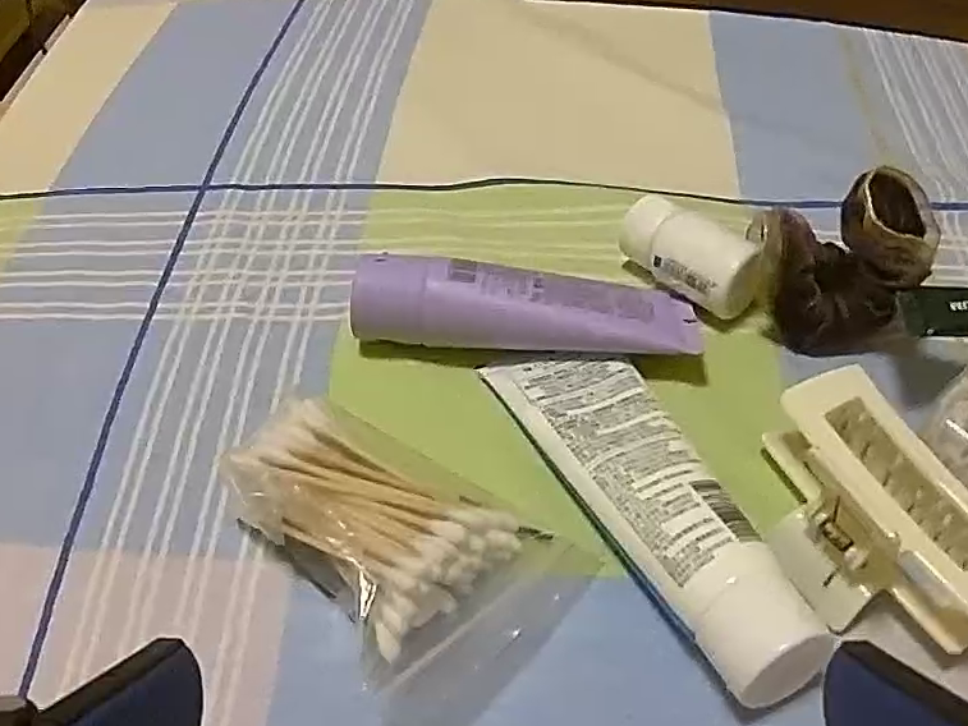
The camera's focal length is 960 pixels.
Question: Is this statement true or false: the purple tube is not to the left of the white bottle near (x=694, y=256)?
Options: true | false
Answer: false

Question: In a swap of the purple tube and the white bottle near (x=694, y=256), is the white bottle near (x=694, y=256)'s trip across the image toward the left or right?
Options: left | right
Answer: left

